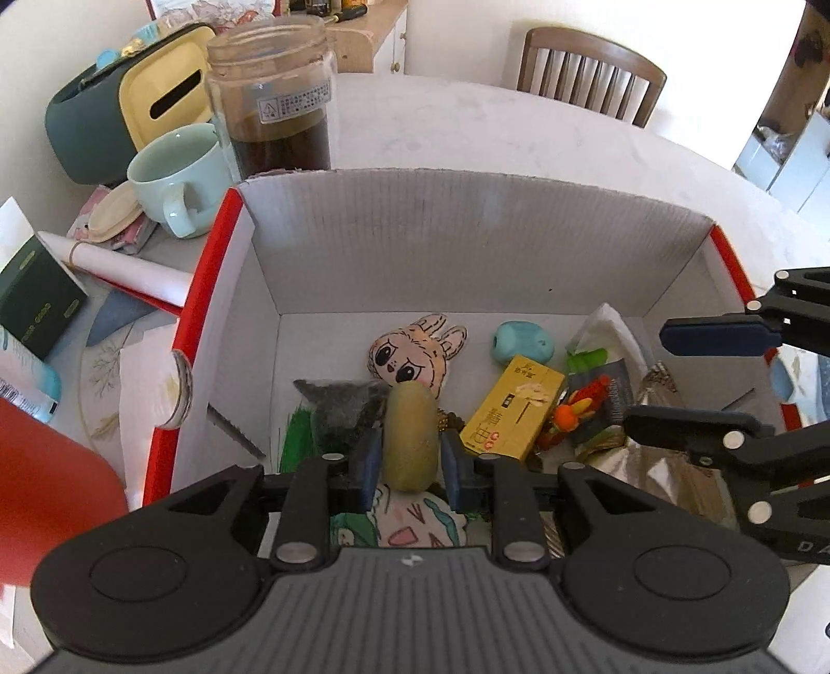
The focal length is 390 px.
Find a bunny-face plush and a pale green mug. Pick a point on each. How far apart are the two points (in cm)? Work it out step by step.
Bunny-face plush: at (415, 353), depth ≈ 20.7 cm
Pale green mug: at (176, 176), depth ≈ 21.8 cm
Offset in the image plane ≈ 20.8 cm
Depth offset = 21.8 − 20.7 = 1.1 cm
Distance = √(offset in the image plane² + depth offset²) = √(20.8² + 1.1²) = 20.8 cm
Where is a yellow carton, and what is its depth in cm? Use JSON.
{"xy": [513, 415], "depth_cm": 18.0}
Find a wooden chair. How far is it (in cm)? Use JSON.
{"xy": [595, 47], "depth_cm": 74.5}
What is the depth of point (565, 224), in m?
0.192
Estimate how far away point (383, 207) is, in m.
0.182
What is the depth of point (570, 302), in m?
0.249
